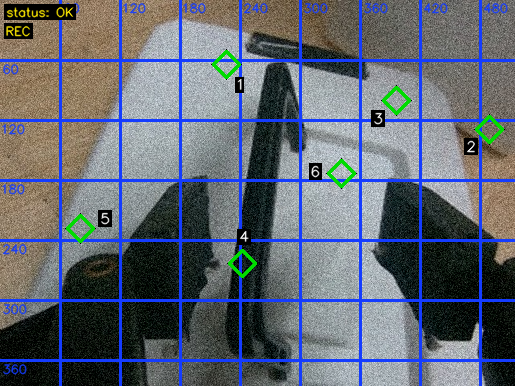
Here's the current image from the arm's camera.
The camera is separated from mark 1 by 19 centimeters.
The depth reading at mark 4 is 9 centimeters.
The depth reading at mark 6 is 16 centimeters.
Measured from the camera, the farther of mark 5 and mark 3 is mark 3.
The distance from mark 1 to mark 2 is 16 centimeters.
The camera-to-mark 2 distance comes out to 21 centimeters.
